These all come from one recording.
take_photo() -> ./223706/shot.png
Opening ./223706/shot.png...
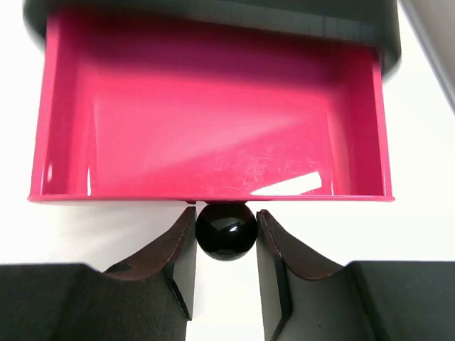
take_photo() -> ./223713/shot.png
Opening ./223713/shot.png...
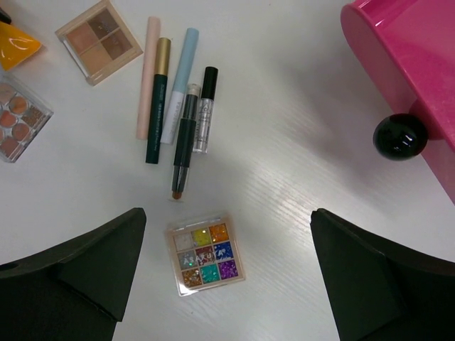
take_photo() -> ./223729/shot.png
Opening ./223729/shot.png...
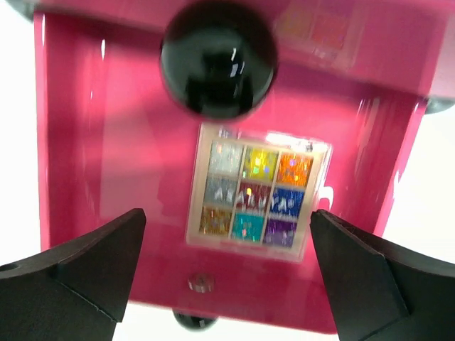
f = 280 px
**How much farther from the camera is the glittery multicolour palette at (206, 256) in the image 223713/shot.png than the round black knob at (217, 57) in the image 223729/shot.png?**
22.3 cm

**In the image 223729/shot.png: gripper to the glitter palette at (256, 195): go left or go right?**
right

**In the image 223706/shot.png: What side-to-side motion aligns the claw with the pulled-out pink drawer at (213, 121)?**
0.8 cm to the left

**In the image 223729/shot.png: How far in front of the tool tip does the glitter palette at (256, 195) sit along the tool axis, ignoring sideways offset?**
1.4 cm

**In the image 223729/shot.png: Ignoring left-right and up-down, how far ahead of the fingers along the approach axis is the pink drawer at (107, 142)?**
3.5 cm

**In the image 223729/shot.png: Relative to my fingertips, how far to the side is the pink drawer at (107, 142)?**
6.7 cm to the left

